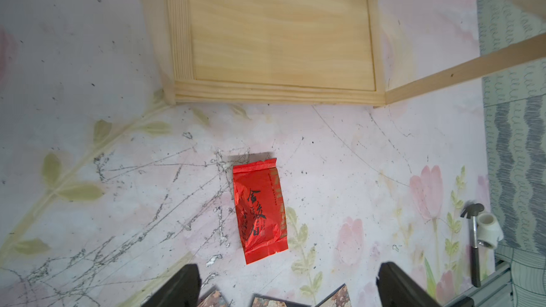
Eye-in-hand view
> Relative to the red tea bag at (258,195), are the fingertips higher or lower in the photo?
In the photo, the fingertips appear lower than the red tea bag at (258,195).
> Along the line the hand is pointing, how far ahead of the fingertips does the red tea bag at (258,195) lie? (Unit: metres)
The red tea bag at (258,195): 0.128m.
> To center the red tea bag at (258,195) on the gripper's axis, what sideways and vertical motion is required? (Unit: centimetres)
Move 3.4cm to the left and 5.4cm down.
